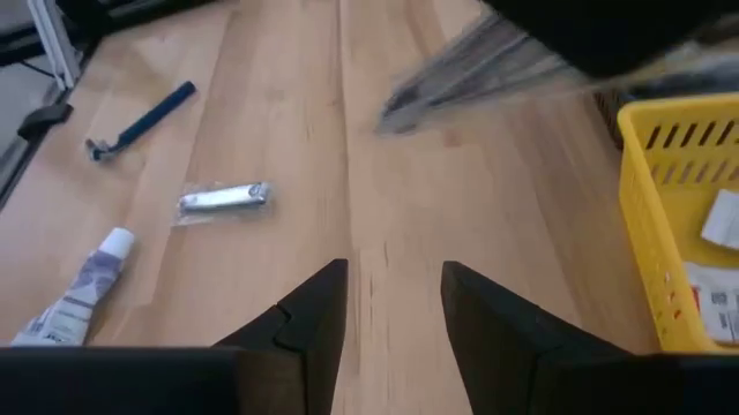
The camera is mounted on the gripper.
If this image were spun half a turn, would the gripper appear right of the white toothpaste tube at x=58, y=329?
No.
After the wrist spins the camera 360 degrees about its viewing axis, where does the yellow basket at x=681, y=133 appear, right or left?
Right.
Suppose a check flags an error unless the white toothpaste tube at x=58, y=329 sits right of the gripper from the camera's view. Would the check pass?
No.
